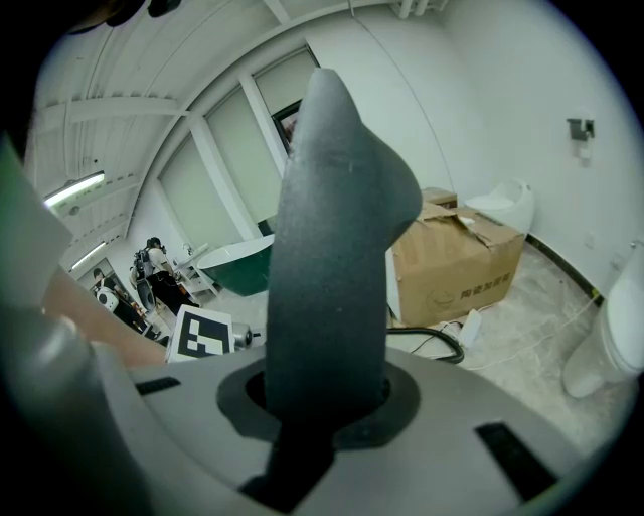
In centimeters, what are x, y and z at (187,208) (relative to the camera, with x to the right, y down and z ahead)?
(-239.4, -90.7, 206.7)

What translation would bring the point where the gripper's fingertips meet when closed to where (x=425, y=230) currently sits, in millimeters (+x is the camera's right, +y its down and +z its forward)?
(401, -167, 416)

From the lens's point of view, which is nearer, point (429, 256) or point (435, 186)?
point (429, 256)

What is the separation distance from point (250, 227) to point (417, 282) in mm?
2127

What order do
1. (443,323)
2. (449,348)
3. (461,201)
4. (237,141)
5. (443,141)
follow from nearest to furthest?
(449,348) < (443,323) < (443,141) < (461,201) < (237,141)

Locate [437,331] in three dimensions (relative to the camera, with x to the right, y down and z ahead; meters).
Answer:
(0.633, 0.399, 0.688)

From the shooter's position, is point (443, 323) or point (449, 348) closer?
point (449, 348)

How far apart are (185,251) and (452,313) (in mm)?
3680

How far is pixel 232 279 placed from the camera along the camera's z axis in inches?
66.69

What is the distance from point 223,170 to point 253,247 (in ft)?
3.801

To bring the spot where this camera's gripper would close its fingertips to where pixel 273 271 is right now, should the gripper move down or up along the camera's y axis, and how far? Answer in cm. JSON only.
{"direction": "up", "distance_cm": 4.9}

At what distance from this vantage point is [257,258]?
5.242 feet

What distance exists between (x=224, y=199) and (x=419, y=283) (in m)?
2.351

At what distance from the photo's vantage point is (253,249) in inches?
68.00

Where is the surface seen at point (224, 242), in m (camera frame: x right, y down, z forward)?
(-1.658, -0.290, 2.278)

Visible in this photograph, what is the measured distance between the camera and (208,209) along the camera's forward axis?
2006mm

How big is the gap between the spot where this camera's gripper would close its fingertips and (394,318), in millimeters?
885

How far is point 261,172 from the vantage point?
1.686 meters

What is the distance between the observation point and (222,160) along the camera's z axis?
1646 mm

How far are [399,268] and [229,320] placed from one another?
61.5cm

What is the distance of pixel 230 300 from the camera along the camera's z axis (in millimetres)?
1952

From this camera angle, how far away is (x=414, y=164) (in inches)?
47.60

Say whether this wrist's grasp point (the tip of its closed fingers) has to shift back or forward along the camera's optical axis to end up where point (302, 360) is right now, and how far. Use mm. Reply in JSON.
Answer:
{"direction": "back", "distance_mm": 56}

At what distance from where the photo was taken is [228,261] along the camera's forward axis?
1.555 m

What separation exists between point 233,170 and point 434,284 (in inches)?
96.26

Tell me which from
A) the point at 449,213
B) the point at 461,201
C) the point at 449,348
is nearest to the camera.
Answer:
the point at 449,213

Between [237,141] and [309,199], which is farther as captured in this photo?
[237,141]
